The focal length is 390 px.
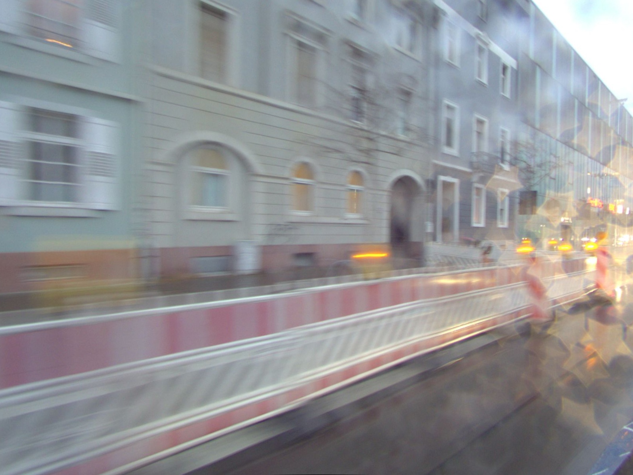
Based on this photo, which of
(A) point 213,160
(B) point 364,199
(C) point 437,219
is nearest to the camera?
(A) point 213,160

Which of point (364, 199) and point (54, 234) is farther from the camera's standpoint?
point (364, 199)

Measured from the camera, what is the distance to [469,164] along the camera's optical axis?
68.5 feet

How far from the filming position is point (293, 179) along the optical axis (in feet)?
42.1

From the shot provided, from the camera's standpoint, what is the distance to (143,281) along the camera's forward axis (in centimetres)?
960

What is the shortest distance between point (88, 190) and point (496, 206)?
70.1ft

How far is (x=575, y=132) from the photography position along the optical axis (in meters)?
34.5

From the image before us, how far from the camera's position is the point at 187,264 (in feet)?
34.7

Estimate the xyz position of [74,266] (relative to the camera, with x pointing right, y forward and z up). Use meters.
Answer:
(-5.33, 8.72, -0.63)

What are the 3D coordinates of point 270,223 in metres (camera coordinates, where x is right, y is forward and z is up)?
(-1.41, 12.21, 0.41)

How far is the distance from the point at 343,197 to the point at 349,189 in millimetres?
763

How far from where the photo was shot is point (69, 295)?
7.90 metres

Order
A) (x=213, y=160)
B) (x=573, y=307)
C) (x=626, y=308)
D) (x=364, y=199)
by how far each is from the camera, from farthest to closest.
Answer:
(x=364, y=199)
(x=213, y=160)
(x=573, y=307)
(x=626, y=308)

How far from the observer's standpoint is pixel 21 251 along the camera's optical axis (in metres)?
8.04

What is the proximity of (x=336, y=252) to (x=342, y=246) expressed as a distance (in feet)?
1.32

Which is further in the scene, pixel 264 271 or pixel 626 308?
pixel 264 271

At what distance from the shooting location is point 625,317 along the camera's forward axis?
9232mm

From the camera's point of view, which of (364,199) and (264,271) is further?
(364,199)

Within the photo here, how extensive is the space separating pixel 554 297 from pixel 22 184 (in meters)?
10.1

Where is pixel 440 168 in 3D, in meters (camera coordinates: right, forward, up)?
(6.02, 18.90, 3.24)

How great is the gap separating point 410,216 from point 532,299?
41.2 feet

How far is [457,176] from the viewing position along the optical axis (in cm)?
2003

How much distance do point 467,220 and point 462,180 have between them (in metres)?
2.13
